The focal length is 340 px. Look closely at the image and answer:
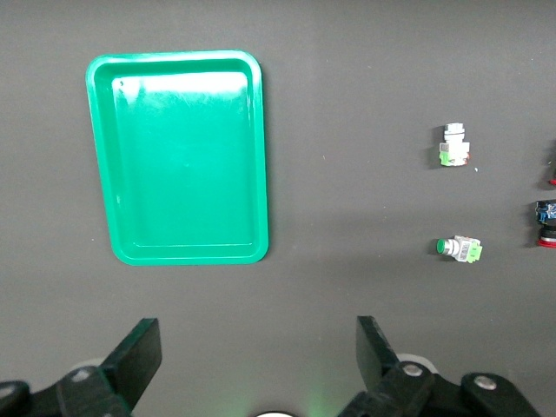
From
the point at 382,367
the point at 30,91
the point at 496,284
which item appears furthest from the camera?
the point at 496,284

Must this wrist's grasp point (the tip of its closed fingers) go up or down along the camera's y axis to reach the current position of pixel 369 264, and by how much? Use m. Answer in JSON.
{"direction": "down", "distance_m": 0.029}

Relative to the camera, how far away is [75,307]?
62.4cm

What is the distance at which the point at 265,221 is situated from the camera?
54.4 cm

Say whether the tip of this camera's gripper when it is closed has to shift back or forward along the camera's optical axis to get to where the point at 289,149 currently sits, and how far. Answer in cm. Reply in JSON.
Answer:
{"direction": "forward", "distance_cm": 38.0}

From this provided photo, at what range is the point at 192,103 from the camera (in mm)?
530

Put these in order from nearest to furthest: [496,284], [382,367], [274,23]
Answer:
[382,367]
[274,23]
[496,284]

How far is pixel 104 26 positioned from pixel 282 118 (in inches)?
11.94

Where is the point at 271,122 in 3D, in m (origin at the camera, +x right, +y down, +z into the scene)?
(-0.015, -0.143, 0.534)

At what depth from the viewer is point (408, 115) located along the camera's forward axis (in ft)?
1.729

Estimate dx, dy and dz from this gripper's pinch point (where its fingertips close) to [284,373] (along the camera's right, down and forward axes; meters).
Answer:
(0.018, 0.248, 0.481)

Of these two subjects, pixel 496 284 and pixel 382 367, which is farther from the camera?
pixel 496 284

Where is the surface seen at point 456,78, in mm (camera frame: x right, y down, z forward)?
(270, -205, 512)

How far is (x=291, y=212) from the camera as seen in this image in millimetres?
569

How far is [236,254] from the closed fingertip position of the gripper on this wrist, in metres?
0.405

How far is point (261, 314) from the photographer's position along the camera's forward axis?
61.7 centimetres

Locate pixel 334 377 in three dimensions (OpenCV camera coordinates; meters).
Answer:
(0.103, 0.318, 0.644)

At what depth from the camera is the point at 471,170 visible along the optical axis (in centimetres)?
54.4

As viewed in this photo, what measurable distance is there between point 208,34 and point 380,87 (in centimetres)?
27.6

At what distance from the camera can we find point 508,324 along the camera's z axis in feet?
1.995

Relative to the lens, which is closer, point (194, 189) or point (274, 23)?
point (274, 23)

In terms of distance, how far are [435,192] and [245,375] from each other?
48.6 cm

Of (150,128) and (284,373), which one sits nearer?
(150,128)

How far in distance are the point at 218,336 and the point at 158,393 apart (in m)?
0.182

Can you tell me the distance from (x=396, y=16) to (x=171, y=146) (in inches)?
15.64

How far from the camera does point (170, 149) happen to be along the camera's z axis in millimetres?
549

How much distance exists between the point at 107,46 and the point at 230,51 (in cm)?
19.8
